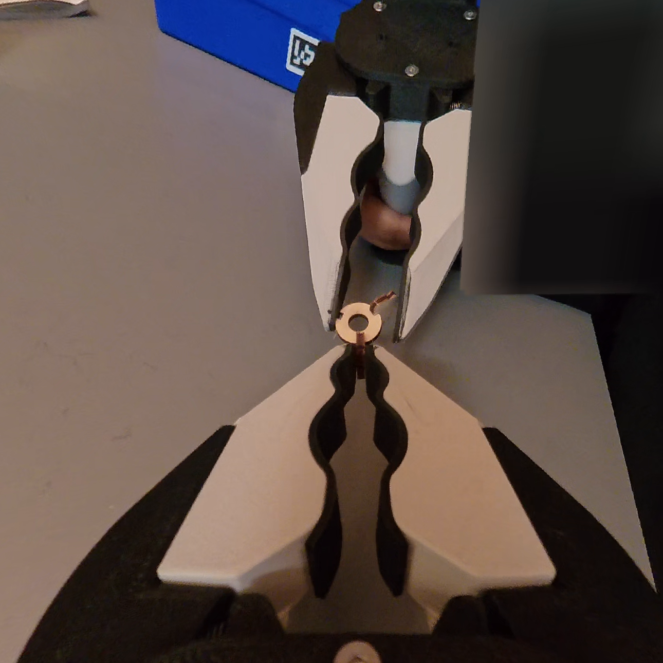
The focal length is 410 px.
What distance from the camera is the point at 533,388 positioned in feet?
0.815

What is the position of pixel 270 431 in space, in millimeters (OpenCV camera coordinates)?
(-13, 24, 92)

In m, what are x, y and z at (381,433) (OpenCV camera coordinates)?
(0.014, 0.029, 0.109)

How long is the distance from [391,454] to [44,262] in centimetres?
20.0

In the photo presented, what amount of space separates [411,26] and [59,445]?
22.6cm

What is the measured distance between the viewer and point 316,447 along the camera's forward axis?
0.087m

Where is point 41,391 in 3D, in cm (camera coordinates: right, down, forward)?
(-11.5, 2.6, 17.4)

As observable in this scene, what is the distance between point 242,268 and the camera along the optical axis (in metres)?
0.251

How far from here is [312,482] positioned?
0.077 metres

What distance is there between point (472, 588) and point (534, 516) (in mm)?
19

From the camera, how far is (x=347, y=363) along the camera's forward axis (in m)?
0.123

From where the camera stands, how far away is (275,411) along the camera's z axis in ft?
0.325

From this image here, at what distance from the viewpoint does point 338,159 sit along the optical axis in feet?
0.579

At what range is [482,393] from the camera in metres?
0.234

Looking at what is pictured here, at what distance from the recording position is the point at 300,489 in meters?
0.076
